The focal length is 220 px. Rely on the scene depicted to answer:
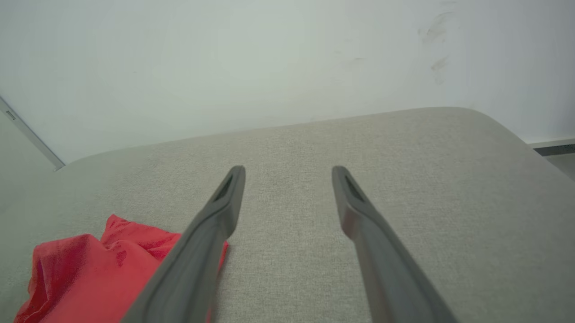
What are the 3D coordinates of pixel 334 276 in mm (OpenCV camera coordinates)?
(48, 119, 218)

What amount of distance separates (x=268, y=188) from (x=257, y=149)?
0.396 feet

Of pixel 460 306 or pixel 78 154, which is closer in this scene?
pixel 460 306

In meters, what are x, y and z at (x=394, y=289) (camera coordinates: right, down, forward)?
(0.028, 0.034, 0.056)

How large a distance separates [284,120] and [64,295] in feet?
1.980

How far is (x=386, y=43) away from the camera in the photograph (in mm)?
547

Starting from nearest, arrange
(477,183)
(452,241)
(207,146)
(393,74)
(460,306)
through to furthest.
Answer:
(460,306), (452,241), (477,183), (207,146), (393,74)

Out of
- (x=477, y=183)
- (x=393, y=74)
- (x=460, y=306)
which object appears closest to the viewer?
(x=460, y=306)

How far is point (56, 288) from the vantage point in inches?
9.04

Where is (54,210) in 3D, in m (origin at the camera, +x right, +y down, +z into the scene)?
(-0.455, 0.101, 0.405)

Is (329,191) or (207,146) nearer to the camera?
(329,191)

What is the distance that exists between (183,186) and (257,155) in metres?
0.138

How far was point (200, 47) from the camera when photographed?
590 millimetres

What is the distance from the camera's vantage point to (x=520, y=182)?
0.262 meters

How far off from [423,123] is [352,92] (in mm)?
269

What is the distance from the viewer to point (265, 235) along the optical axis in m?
0.266

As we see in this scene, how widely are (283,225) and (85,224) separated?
0.340 metres

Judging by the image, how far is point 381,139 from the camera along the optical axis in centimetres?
38.3

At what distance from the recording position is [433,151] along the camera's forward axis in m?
0.332

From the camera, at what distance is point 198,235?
0.224 feet

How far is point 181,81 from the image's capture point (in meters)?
0.655

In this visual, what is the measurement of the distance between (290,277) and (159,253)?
0.160 m

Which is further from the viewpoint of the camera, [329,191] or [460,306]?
[329,191]
